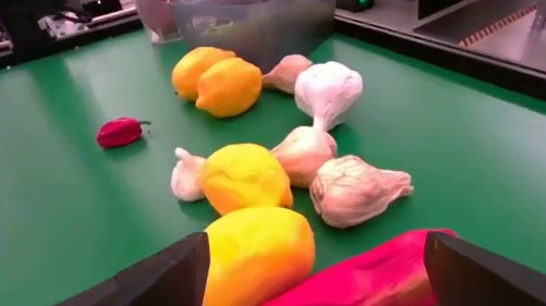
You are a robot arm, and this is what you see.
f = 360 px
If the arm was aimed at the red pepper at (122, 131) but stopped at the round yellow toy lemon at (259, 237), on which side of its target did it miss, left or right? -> right
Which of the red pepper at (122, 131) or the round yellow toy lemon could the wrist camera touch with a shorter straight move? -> the round yellow toy lemon
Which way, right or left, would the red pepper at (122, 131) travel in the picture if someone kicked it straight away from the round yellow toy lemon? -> left
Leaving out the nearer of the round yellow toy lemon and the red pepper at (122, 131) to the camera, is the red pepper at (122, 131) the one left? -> yes
